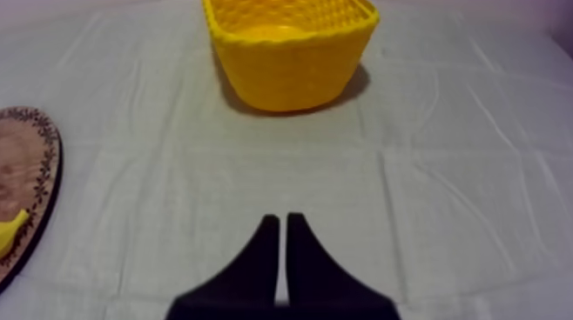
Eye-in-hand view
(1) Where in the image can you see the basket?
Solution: <290, 50>
